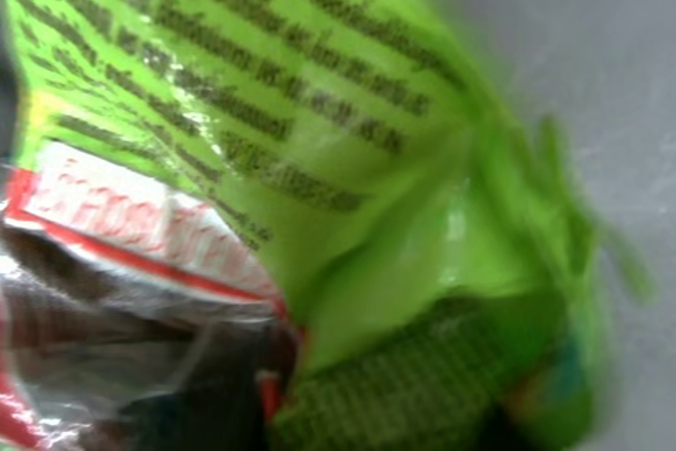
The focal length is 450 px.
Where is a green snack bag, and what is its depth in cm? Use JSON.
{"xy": [258, 89], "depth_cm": 10.1}
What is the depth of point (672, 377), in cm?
12.3
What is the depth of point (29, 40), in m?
0.108
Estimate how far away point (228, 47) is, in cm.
9.8
